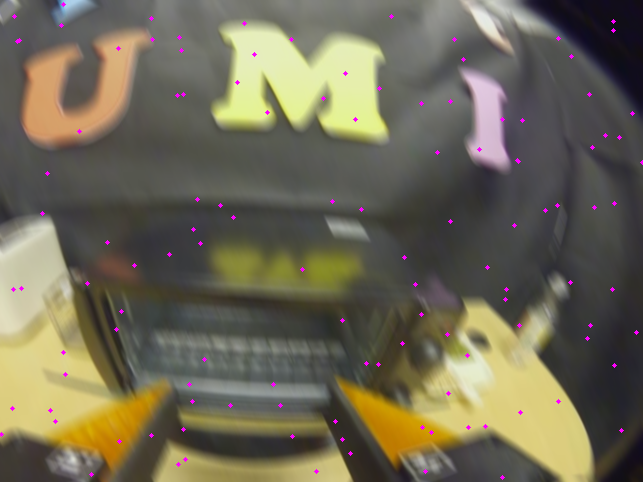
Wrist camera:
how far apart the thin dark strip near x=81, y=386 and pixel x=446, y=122 ~90.7 centimeters
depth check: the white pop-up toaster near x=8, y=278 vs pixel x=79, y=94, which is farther Pixel x=79, y=94
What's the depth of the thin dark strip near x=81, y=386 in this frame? ~22.7 centimeters
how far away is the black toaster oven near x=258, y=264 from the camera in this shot ~24.1 centimeters
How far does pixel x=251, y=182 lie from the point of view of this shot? ~56.2 centimeters
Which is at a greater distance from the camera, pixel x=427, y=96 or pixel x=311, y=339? Pixel x=427, y=96
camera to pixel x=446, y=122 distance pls ~61.2 centimeters
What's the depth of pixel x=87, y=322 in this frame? ~17.4 centimeters
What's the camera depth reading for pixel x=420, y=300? ~22.6 centimeters
